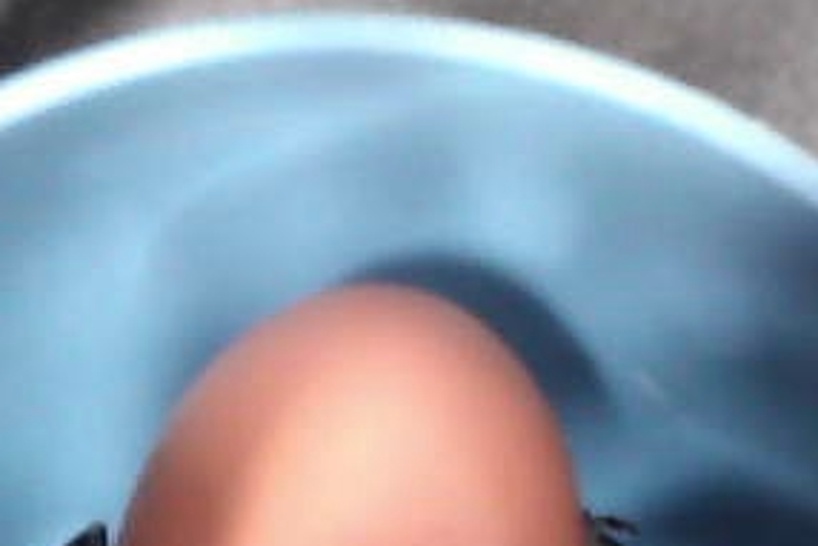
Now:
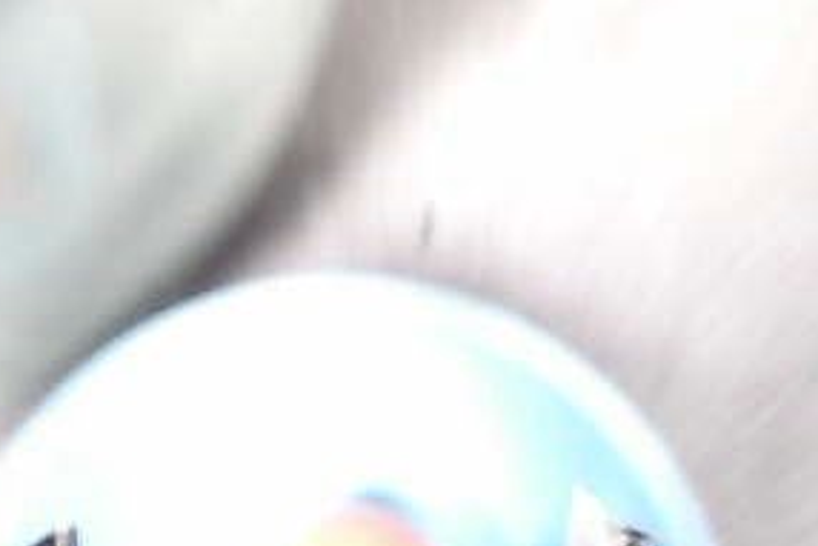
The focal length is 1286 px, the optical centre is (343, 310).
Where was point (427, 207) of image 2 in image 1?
out of view
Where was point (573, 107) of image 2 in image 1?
out of view
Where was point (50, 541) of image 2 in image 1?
on the gripper
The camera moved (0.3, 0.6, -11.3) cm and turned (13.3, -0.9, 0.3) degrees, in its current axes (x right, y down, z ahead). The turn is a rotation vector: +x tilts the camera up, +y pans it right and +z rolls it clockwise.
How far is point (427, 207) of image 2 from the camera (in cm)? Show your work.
Same point in image 1: out of view, so can't triangulate
Estimated depth ≈ 27.2 cm
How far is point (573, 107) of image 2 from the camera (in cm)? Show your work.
Same point in image 1: out of view, so can't triangulate
Estimated depth ≈ 27.8 cm
